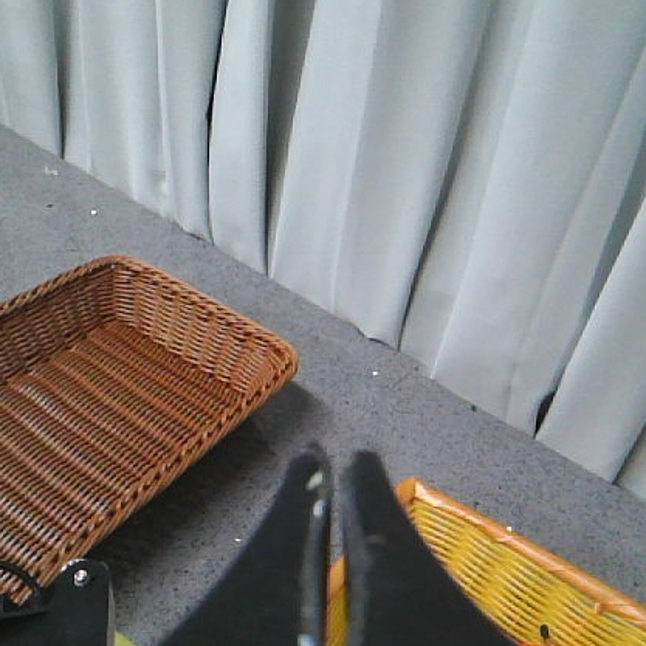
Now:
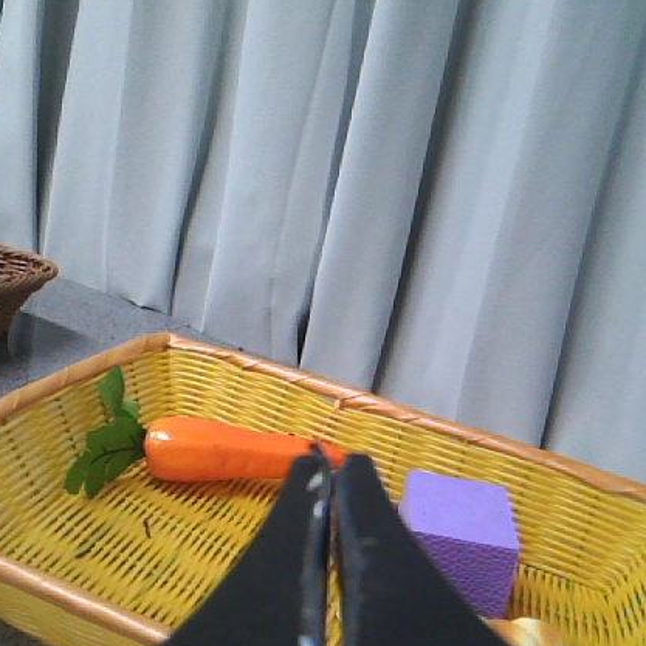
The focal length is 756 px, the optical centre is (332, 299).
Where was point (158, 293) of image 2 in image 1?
[388, 329]
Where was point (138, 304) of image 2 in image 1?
[366, 335]
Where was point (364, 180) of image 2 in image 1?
[642, 290]
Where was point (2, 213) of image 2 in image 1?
[232, 223]
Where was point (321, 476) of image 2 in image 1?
on the gripper
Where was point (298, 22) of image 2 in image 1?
[581, 101]
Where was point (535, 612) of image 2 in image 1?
out of view
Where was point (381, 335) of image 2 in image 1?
[636, 434]
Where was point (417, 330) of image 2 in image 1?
out of view
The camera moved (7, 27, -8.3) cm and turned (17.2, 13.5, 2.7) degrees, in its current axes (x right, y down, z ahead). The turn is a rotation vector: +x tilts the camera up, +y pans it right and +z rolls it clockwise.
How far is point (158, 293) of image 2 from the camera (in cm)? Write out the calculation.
In image 1: (388, 329)
Lens distortion: small
Without the rotation = (388, 329) rotated by (-17.2, -13.5, -2.7) degrees = (212, 570)
Shift in y = 570 - 293 = 277 px
Pixels from centre = 570 - 299 = 271 px
Depth = (focal length · move down - pixels from centre · move ahead) / shift = (756 · 27 - 271 · (-8.3)) / 277 = (20412 - (-2249.3)) / 277 = 22661.3 / 277 = 81.8 cm
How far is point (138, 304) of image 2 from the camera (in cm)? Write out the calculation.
In image 1: (366, 335)
Lens distortion: small
Without the rotation = (366, 335) rotated by (-17.2, -13.5, -2.7) degrees = (189, 580)
Shift in y = 580 - 304 = 276 px
Pixels from centre = 580 - 299 = 281 px
Depth = (focal length · move down - pixels from centre · move ahead) / shift = (756 · 27 - 281 · (-8.3)) / 276 = (20412 - (-2332.3)) / 276 = 22744.3 / 276 = 82.4 cm
